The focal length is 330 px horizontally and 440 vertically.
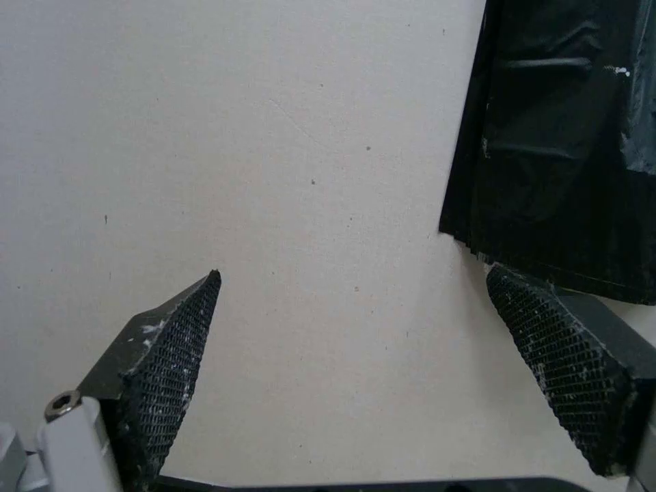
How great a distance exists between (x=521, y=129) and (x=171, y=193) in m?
0.412

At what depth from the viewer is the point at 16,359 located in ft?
1.570

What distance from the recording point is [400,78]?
1.251ft

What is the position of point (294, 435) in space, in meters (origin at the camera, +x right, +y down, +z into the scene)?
(-0.047, 0.202, 0.489)

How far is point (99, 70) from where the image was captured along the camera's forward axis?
0.394 metres

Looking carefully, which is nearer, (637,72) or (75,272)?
(637,72)

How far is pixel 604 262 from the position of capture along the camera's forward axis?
32.2 centimetres

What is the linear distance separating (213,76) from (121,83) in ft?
0.372

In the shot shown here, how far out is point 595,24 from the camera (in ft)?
1.017

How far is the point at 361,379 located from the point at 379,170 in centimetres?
21.7

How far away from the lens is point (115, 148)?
0.412 metres

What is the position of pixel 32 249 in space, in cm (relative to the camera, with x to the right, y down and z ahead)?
(-39.8, -0.4, 44.4)

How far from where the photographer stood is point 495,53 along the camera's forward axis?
0.358 m

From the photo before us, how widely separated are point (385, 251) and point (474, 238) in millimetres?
107

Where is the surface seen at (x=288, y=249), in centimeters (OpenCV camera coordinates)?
(-4.9, -0.3, 43.0)

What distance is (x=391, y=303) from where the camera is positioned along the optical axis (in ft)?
1.444

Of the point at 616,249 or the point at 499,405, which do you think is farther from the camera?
the point at 499,405

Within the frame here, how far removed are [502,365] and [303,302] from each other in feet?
0.923

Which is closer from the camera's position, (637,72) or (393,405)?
(637,72)

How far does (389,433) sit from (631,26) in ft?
1.441

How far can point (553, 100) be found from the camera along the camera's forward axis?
331 mm
